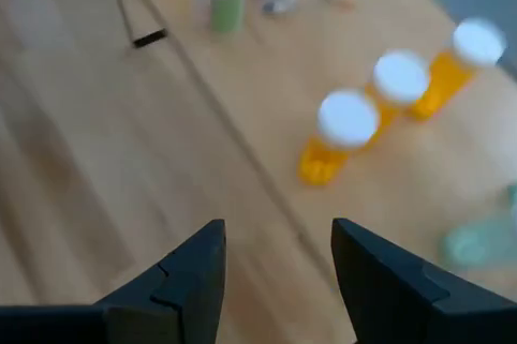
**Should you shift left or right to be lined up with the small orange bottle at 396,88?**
right

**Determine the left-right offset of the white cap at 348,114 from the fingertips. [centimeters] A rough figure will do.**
right 3

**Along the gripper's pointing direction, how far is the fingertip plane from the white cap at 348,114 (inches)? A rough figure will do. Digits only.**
2

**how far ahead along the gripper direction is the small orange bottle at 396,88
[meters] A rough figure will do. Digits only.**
0.07

